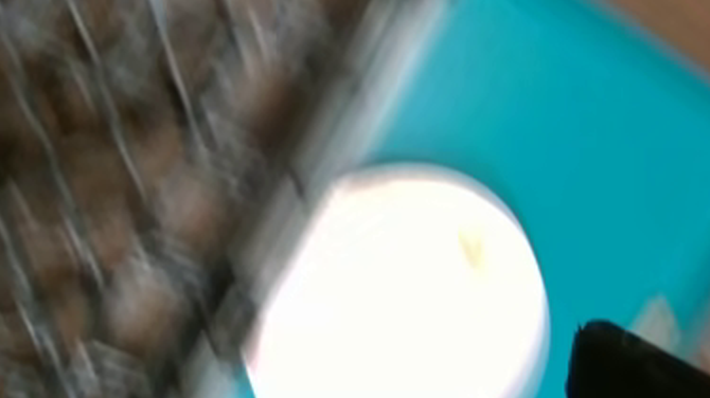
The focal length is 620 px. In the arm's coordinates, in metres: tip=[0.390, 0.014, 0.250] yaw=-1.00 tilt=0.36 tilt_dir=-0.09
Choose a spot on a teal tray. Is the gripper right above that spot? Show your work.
Teal tray: pixel (551, 105)
Spot straight below the gripper: (174, 109)
Gap right in the picture ≈ 0.233 m
Gap up in the picture ≈ -0.003 m
Picture right, in the arm's axes = (cos(yaw), sin(yaw)) = (cos(-1.00), sin(-1.00)) = (0.540, -0.841)
Picture up, in the arm's axes = (-sin(yaw), cos(yaw)) = (0.841, 0.540)
Move = gap right × picture right + gap up × picture up = 0.233 × (0.540, -0.841) + (-0.003) × (0.841, 0.540) = (0.123, -0.198) m
New position = tip + move = (0.390, 0.014) + (0.123, -0.198) = (0.513, -0.184) m
Length of the move = √(0.123² + (-0.198)²) = 0.233 m
Lined up (within 0.02 m)? 0.233 ≥ 0.02, so no
